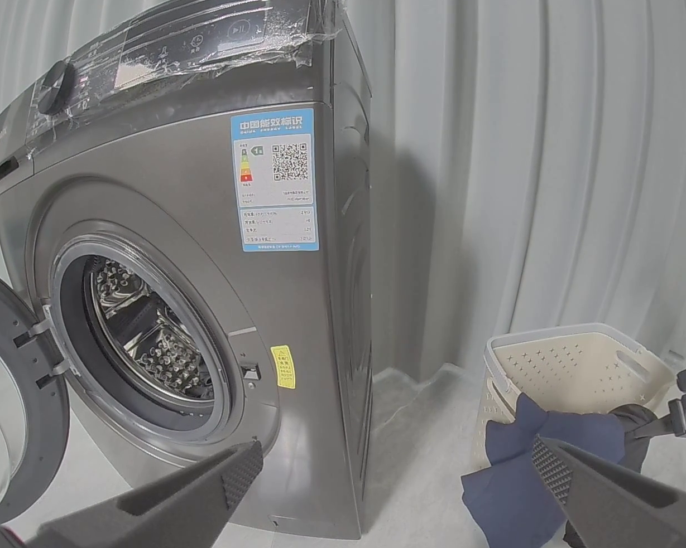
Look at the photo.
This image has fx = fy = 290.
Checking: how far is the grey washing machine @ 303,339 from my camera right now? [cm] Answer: The depth of the grey washing machine @ 303,339 is 27.1 cm.
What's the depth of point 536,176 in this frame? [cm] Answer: Point 536,176 lies at roughly 64.4 cm from the camera.
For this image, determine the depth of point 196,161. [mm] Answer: From the viewpoint of this photo, point 196,161 is 227 mm away.
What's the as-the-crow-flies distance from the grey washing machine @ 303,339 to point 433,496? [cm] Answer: The direct distance between the grey washing machine @ 303,339 and point 433,496 works out to 55.9 cm.
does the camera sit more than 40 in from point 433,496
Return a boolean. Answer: False
